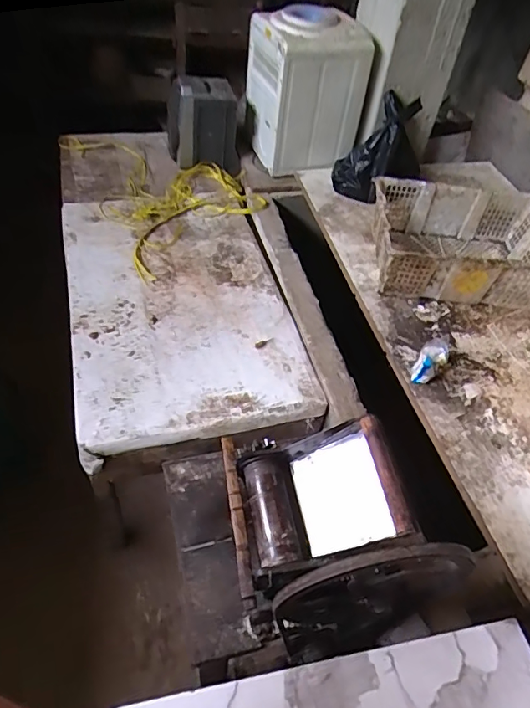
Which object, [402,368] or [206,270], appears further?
[206,270]

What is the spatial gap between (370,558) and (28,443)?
1.100 metres

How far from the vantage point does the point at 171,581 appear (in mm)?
1370

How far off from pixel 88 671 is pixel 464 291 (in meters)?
1.369

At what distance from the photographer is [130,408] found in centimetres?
106.9

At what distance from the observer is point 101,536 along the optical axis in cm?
144.8

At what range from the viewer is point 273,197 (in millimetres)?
1687

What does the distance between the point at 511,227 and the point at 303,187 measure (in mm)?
665

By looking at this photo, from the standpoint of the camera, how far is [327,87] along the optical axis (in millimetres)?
1500

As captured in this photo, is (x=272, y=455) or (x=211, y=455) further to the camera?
(x=211, y=455)

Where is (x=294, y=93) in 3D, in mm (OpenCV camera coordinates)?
(86, -756, 1451)

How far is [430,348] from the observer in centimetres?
116.9

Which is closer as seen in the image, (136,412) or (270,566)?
(270,566)

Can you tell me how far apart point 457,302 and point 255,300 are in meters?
0.545

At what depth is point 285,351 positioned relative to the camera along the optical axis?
1230 mm

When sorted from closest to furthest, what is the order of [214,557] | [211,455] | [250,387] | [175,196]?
1. [214,557]
2. [211,455]
3. [250,387]
4. [175,196]

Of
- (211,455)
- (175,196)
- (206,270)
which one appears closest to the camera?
(211,455)

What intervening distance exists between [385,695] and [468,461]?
0.564 metres

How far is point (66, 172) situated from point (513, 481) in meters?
1.572

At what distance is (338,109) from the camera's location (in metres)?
1.560

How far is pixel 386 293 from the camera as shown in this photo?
133.4 centimetres

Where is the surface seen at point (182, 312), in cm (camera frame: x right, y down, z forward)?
(-21.2, -10.6, 128.4)

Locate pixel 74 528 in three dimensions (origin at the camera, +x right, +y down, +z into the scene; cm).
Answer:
(-54.7, 50.2, 143.8)
